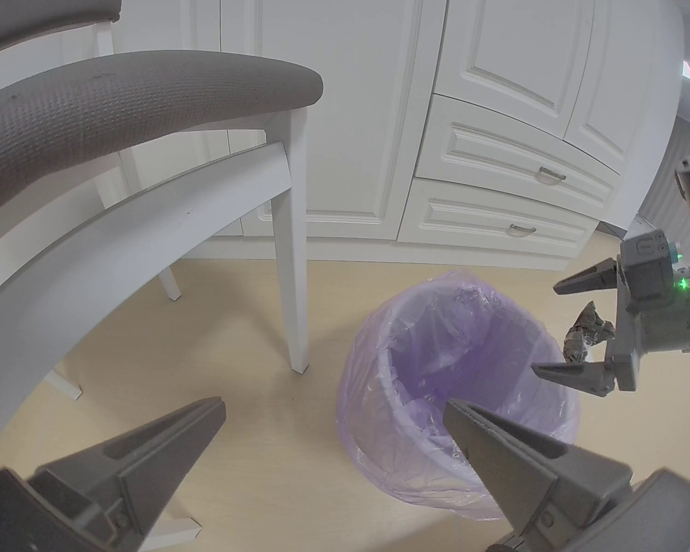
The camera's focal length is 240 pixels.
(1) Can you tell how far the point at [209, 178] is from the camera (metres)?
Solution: about 0.119 m
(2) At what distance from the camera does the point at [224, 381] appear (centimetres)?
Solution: about 38.7 cm
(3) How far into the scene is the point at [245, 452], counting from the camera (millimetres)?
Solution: about 305 mm
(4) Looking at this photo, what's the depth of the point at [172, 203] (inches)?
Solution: about 3.9 in
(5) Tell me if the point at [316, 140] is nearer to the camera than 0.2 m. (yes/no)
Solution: no
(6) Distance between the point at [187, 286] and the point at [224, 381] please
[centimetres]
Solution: about 30.0 cm
